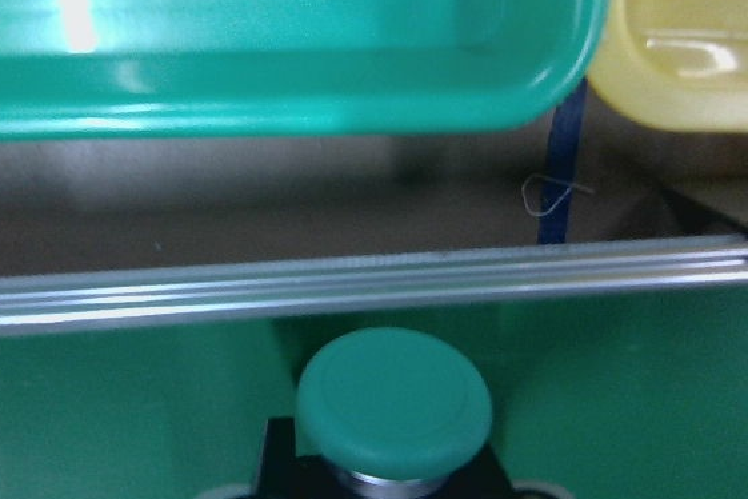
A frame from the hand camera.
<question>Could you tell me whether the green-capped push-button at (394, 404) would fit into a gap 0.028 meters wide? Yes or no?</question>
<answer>no</answer>
